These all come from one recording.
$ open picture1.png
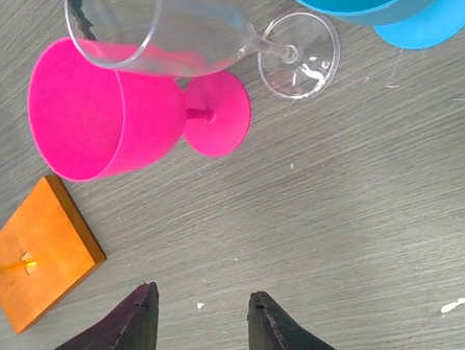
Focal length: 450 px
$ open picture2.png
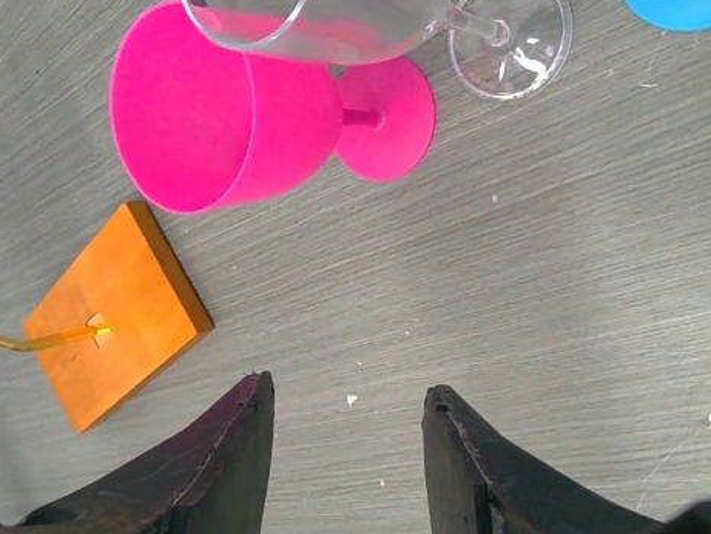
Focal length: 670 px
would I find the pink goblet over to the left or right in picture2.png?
left
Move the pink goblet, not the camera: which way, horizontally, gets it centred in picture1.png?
right
